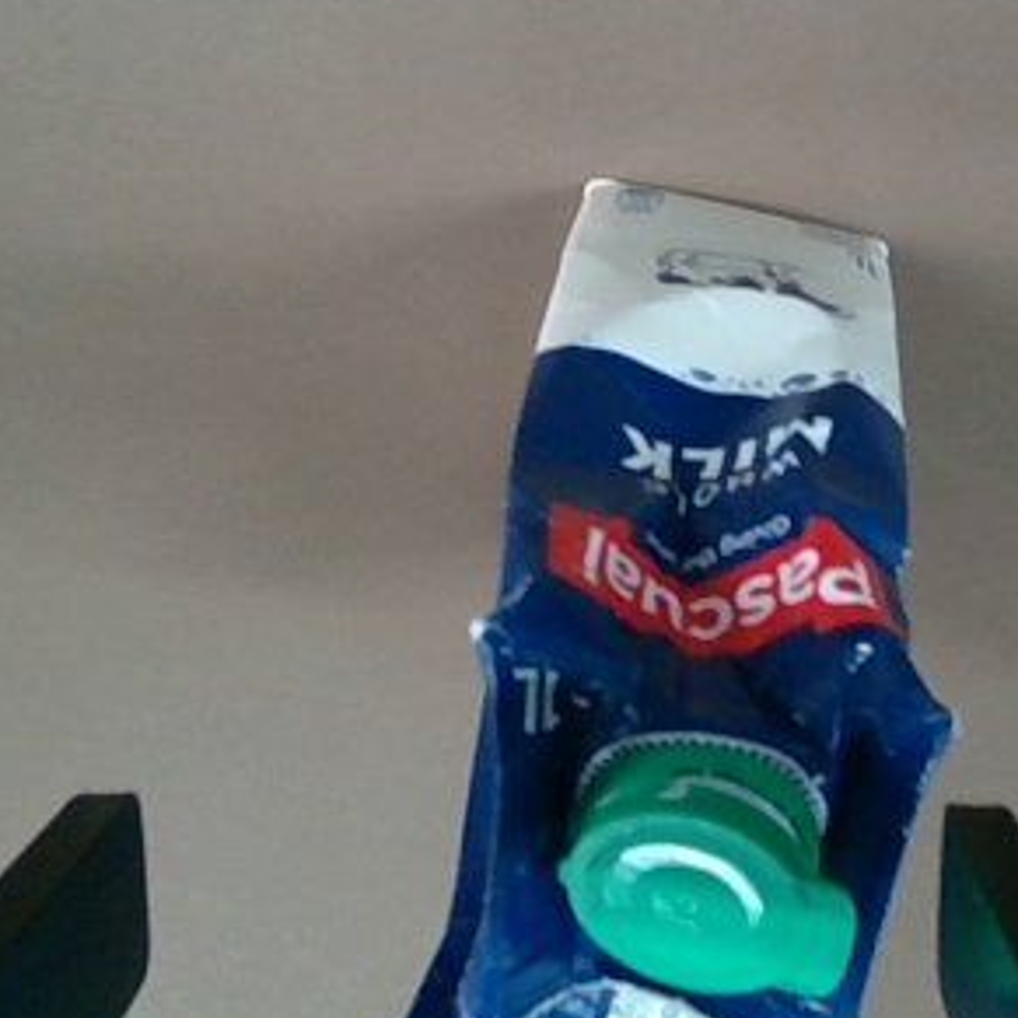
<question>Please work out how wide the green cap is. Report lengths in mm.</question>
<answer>31 millimeters</answer>
